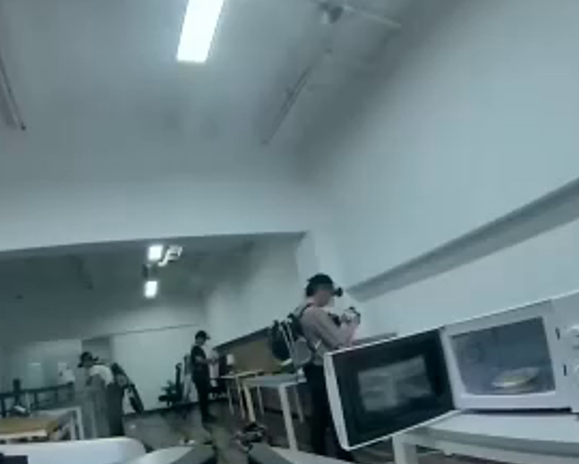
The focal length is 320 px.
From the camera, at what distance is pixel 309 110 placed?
10.232ft

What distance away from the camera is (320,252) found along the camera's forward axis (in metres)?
3.15

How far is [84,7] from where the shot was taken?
5.587 feet

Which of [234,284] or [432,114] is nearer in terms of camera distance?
[432,114]

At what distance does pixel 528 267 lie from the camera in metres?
1.69

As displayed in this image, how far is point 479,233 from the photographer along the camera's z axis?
193.5 centimetres

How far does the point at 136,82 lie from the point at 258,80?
3.306 feet

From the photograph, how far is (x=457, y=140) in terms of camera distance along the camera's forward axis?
200.6 centimetres

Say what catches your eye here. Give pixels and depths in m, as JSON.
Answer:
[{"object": "microwave", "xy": [528, 357], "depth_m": 0.667}]

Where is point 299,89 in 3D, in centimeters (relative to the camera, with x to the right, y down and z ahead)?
(10.4, -122.6, 277.7)

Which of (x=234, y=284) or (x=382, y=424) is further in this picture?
(x=234, y=284)

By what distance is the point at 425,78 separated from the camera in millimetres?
2168

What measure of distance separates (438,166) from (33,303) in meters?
4.86

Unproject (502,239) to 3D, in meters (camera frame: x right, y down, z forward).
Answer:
(1.272, 0.008, 1.831)

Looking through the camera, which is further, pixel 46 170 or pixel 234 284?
pixel 234 284

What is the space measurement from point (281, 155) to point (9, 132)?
2.66m

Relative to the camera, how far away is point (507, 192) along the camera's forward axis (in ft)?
5.71

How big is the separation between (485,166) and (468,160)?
0.12m
